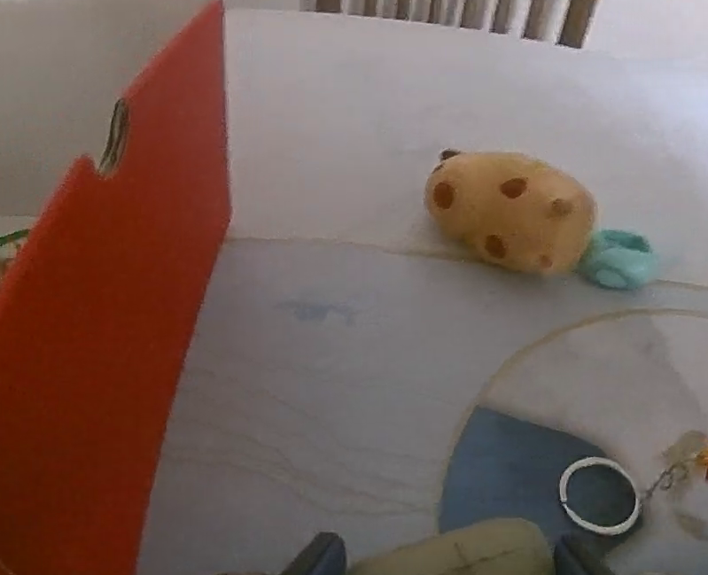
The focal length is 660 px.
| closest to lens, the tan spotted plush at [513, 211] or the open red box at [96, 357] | the open red box |
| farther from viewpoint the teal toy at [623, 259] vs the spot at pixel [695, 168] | the spot at pixel [695, 168] |
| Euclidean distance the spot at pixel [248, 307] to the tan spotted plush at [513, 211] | 11.3cm |
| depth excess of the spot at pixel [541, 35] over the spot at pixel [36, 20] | 79.9cm |
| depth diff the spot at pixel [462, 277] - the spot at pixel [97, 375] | 12.6cm |
